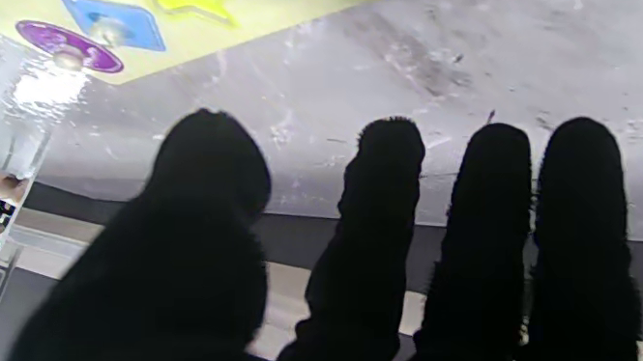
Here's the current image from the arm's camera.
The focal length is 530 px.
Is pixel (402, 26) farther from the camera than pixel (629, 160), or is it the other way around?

It's pixel (629, 160).

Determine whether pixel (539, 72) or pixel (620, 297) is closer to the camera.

The closer one is pixel (620, 297).

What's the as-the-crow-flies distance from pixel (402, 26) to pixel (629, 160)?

I'd say 15.6 cm.

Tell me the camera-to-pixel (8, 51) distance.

It's 33.3 cm away.

